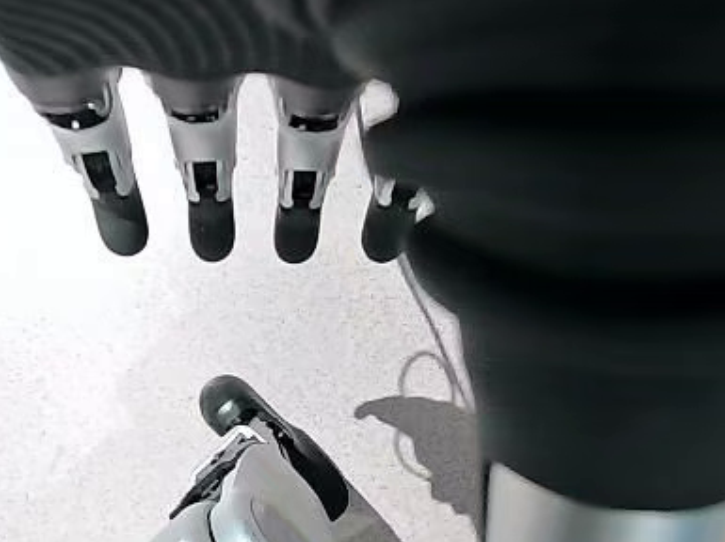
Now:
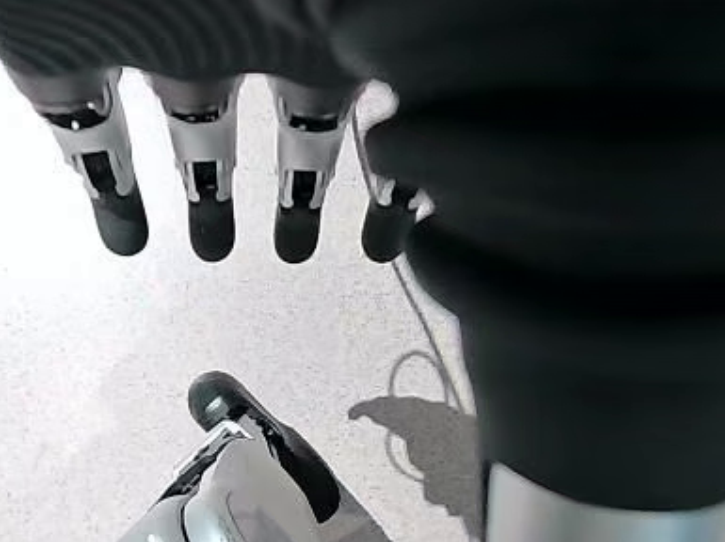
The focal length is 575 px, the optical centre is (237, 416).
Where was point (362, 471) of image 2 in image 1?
[370, 471]
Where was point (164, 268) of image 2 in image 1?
[174, 273]
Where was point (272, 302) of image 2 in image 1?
[280, 307]
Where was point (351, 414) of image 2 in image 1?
[358, 415]
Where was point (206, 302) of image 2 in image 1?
[216, 307]
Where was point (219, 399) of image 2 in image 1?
[230, 403]
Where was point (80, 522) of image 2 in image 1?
[95, 522]
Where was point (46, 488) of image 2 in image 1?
[62, 490]
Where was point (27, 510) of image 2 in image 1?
[44, 512]
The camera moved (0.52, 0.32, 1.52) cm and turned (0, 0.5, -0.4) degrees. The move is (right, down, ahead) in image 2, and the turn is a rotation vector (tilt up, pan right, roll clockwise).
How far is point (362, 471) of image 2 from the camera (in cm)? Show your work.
Match in image 1: (370, 471)
Lens distortion: small
Corrected for the turn = (370, 471) rotated by (0, -0.5, 0.4) degrees = (364, 472)
Shift in x = 364 - 362 = 2 px, too small to triangulate
Depth by eye ≈ 60.5 cm
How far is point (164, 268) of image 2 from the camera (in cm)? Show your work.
Match in image 1: (174, 273)
Lens distortion: small
Corrected for the turn = (174, 273) rotated by (0, -0.5, 0.4) degrees = (170, 272)
Shift in x = 170 - 164 = 6 px, too small to triangulate
Depth by eye ≈ 59.0 cm
